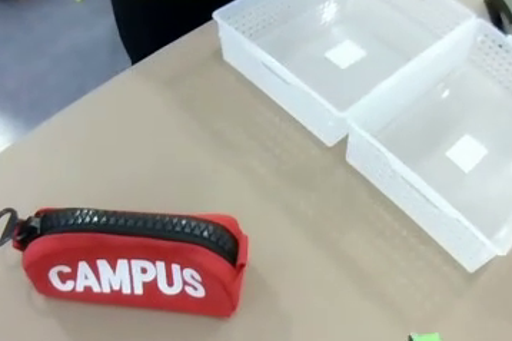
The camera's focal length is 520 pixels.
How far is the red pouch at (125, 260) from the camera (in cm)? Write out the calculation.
True size ≈ 19.9 cm
Edge pixels: (23, 255), (245, 267)
Size in the image = √((245 − 23)² + (267 − 255)²) = 222 px
Distance from the camera = focal length × true size ÷ size in the image = 520 × 19.9 ÷ 222 = 46.6 cm
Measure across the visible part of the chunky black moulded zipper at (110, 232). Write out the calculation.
True size ≈ 20.2 cm
Edge pixels: (18, 225), (237, 243)
Size in the image = √((237 − 18)² + (243 − 225)²) = 220 px
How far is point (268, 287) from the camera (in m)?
0.517
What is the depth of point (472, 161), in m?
0.588
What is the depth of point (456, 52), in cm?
62.5
